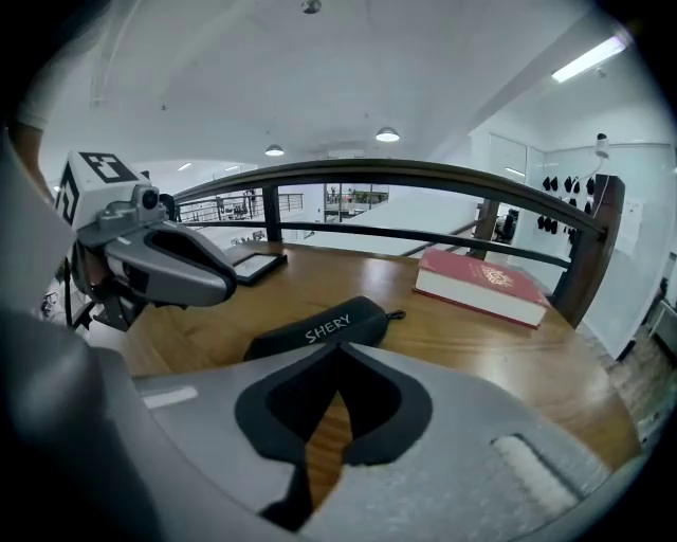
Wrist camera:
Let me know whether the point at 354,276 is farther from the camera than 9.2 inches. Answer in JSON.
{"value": true}
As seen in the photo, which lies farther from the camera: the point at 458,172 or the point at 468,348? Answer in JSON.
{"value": "point at 458,172"}
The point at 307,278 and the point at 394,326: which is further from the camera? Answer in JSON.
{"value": "point at 307,278"}
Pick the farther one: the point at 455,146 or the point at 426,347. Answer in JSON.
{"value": "point at 455,146"}
